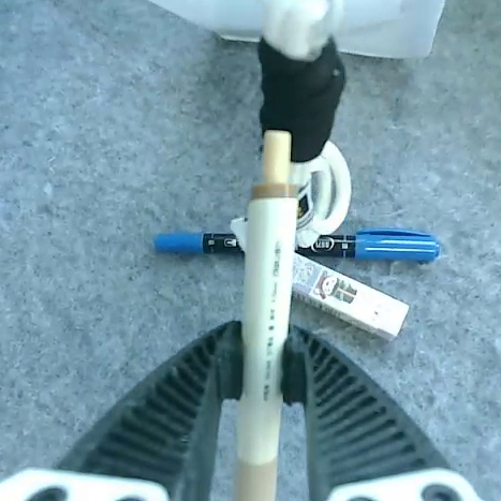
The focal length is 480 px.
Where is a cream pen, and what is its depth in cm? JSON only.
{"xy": [270, 255], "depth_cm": 11.4}
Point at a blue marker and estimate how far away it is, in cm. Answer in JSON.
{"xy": [377, 245], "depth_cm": 23.8}
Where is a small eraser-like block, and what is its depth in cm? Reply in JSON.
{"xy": [354, 297], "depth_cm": 22.4}
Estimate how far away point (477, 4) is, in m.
0.301
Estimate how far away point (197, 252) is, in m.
0.247
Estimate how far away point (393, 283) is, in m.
0.240
